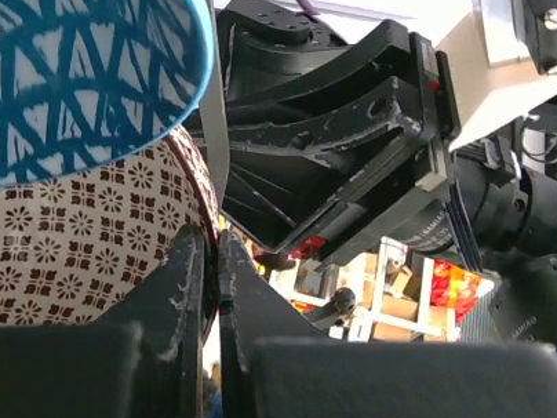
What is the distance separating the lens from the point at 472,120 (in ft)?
0.659

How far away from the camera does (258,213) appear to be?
0.250m

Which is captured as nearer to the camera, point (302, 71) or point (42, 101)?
point (42, 101)

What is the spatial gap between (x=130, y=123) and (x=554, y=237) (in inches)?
8.04

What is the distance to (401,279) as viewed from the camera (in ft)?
12.311

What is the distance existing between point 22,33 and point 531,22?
153 millimetres

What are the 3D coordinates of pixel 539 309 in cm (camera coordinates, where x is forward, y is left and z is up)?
(22.8, -10.3, -3.9)

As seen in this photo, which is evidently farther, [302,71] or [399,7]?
[399,7]

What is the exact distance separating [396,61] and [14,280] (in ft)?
0.552

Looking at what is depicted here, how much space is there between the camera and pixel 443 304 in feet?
12.325

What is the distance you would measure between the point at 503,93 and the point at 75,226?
0.152m

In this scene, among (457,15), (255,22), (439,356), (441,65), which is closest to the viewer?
(439,356)

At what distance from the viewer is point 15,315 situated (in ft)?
0.573

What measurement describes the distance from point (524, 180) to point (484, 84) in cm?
7.7

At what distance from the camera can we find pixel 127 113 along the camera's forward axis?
117 mm

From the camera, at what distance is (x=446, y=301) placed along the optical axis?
3.766m

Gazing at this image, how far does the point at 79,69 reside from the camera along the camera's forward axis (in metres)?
0.112

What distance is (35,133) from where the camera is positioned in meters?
0.120

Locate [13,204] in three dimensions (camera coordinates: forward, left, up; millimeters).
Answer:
(173, 90, 1)

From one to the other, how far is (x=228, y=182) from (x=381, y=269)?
3.596m

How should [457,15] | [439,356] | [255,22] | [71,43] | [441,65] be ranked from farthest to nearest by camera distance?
1. [457,15]
2. [255,22]
3. [441,65]
4. [71,43]
5. [439,356]

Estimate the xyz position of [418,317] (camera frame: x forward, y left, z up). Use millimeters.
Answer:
(3703, -905, -706)

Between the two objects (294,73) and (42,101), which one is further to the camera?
(294,73)
